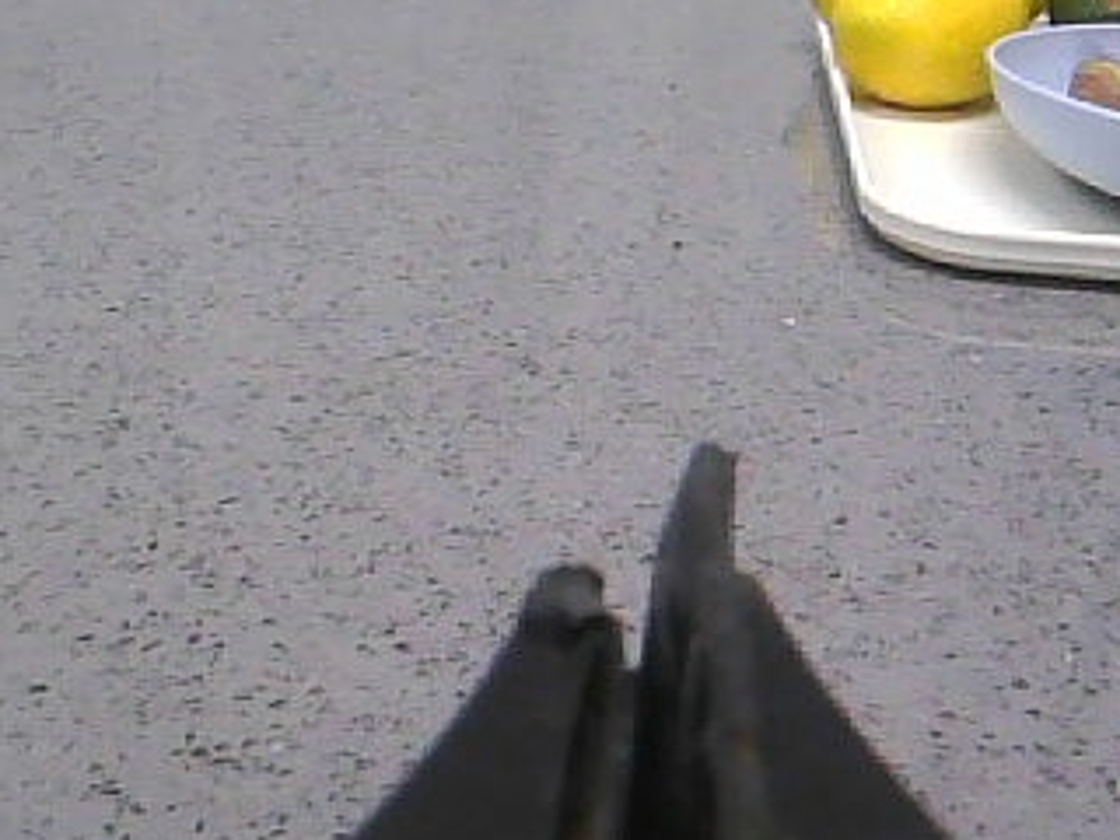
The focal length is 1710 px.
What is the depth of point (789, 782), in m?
0.089
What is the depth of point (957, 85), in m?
0.580
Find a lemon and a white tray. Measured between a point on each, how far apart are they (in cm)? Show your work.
Lemon: pixel (922, 12), depth ≈ 56.8 cm
White tray: pixel (953, 187), depth ≈ 52.2 cm
Difference across the image ≈ 6.1 cm
Depth difference = 56.8 - 52.2 = 4.6 cm
Straight-line distance = √(difference across the image² + depth difference²) = √(6.1² + 4.6²) = 7.6 cm
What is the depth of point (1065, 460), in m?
0.357
